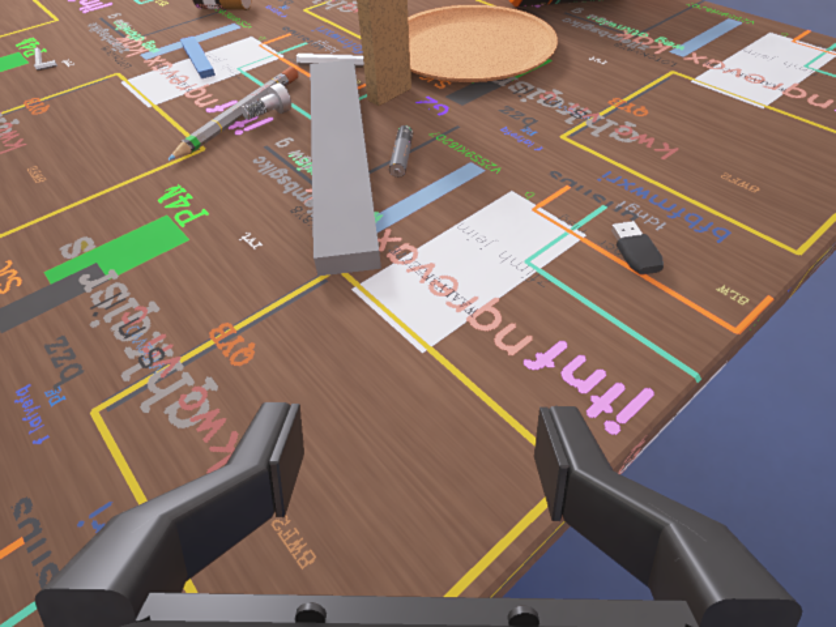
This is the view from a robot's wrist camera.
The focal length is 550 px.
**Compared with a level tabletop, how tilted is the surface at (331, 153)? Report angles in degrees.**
0

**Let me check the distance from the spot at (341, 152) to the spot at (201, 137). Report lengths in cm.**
10

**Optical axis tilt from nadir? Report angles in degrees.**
41

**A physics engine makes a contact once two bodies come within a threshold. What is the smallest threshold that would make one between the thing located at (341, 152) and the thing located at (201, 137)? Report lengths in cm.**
1

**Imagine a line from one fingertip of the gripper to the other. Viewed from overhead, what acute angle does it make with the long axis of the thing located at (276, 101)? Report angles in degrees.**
43

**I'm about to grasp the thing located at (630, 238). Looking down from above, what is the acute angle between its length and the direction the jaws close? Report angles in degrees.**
79

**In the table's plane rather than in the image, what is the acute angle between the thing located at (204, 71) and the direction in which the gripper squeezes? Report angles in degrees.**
62

